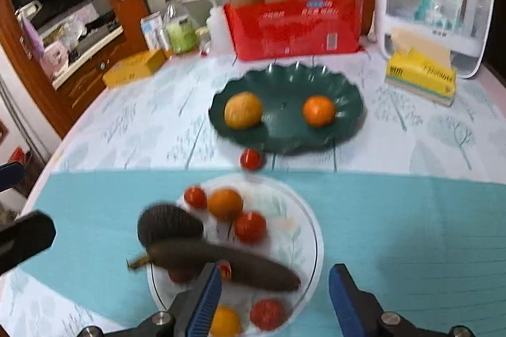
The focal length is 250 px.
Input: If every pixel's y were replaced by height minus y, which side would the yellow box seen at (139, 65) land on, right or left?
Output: Left.
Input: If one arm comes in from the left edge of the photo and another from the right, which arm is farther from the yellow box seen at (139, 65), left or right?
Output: Right.
